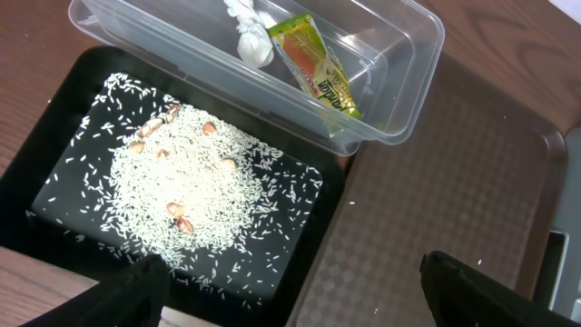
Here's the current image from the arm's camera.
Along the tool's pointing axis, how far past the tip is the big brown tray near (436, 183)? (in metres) 0.256 metres or so.
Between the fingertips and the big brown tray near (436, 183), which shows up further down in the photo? In the photo, the fingertips appear further down.
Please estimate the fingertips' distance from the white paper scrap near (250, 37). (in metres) Around 0.262 metres, I'd say.
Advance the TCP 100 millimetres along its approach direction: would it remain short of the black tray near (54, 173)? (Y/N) Y
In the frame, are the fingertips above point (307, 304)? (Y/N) Y.
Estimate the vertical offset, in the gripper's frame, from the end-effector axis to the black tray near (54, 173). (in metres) The TCP, moving up or down in the gripper's frame to center on the black tray near (54, 173), needs to go 0.055 metres down.
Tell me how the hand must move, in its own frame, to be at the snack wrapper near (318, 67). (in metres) In the end effector's own frame, reaching the snack wrapper near (318, 67) takes a move of 0.028 metres right, 0.024 metres up and 0.270 metres forward.
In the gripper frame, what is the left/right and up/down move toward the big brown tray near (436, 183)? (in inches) The gripper should go 7.2 inches right and 4.5 inches down.
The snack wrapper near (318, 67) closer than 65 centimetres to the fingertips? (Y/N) Y
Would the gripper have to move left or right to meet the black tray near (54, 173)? I'm going with left.
